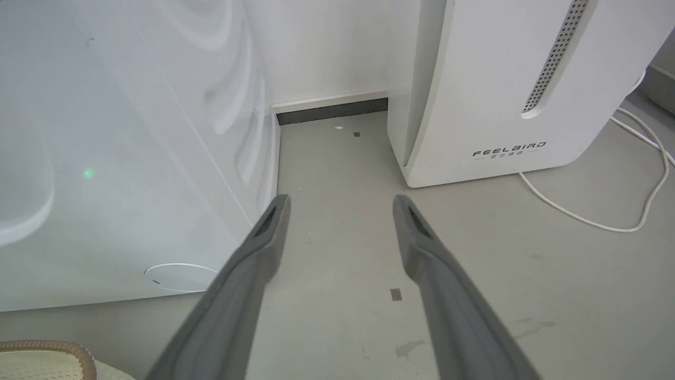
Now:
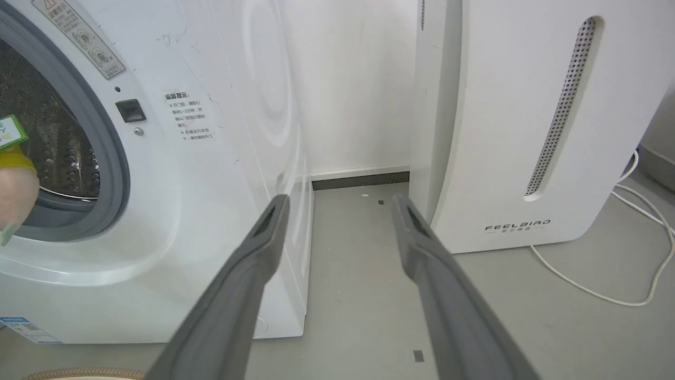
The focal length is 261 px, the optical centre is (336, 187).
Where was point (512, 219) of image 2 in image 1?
[503, 143]
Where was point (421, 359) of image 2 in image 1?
[398, 297]
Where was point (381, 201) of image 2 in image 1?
[356, 134]
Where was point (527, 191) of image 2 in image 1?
[525, 107]
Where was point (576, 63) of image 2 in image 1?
out of view
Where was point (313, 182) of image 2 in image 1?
[278, 115]
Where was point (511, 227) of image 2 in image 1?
[502, 151]
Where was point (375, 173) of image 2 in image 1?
[349, 101]
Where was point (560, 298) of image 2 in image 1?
[548, 227]
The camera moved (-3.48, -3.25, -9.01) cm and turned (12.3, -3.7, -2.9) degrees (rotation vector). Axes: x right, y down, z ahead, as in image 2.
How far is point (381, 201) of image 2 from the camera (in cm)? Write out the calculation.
Same point in image 1: (356, 134)
Lens distortion: small
Without the rotation = (356, 134) rotated by (-12.3, 3.7, 2.9) degrees = (374, 192)
Disparity in y = 192 - 201 = -9 px, too small to triangulate
Depth ≈ 85.9 cm
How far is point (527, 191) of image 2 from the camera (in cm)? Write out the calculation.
Same point in image 1: (525, 107)
Lens distortion: small
Without the rotation = (525, 107) rotated by (-12.3, 3.7, 2.9) degrees = (546, 173)
Disparity in x = 546 - 527 = 19 px
Pixels from centre = 546 - 336 = 210 px
Depth = (focal length * move right - pixels from centre * move ahead) / disparity = (261 * (-3.48) - 210 * (-9.01)) / 19 = (-908.28 - (-1892.1)) / 19 = 983.82 / 19 = 51.8 cm
